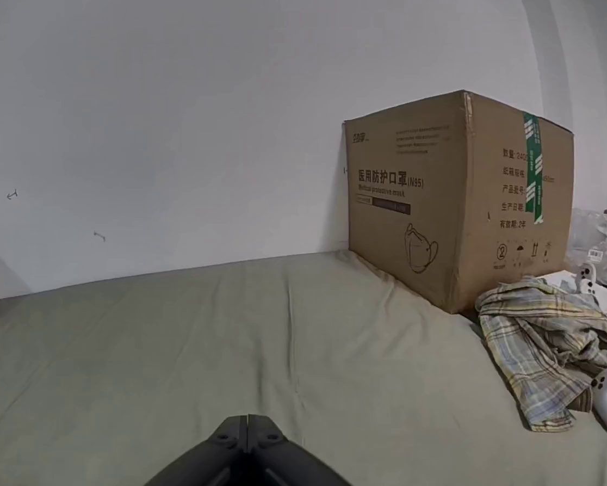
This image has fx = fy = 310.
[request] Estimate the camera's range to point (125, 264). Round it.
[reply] 97 centimeters
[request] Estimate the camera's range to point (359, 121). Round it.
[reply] 103 centimeters
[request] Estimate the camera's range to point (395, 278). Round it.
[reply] 89 centimeters
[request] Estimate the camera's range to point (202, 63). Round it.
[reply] 92 centimeters
